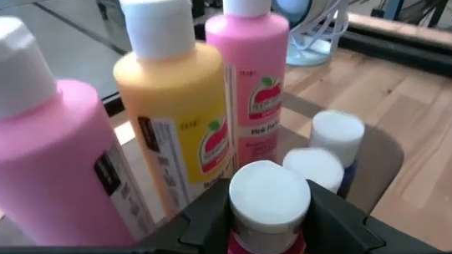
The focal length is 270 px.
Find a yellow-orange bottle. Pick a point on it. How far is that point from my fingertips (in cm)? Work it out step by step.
Where the fingertips would meet: at (263, 195), depth ≈ 11.0 cm
Yellow-orange bottle: at (174, 120), depth ≈ 11.4 cm
Forward = object depth - fingertip depth = 11.4 - 11.0 = 0.4 cm
Right of the fingertips ≈ -3.7 cm
Down from the fingertips ≈ -3.0 cm
Total distance = sqrt(forward^2 + right^2 + down^2) = sqrt(0.4^2 + (-3.7)^2 + (-3.0)^2) = 4.8 cm
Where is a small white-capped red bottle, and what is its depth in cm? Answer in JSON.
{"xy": [267, 203], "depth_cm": 8.4}
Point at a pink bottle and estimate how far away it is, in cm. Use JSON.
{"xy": [48, 162], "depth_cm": 8.4}
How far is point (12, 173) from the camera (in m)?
0.081
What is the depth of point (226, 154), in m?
0.148
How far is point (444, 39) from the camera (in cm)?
45.1
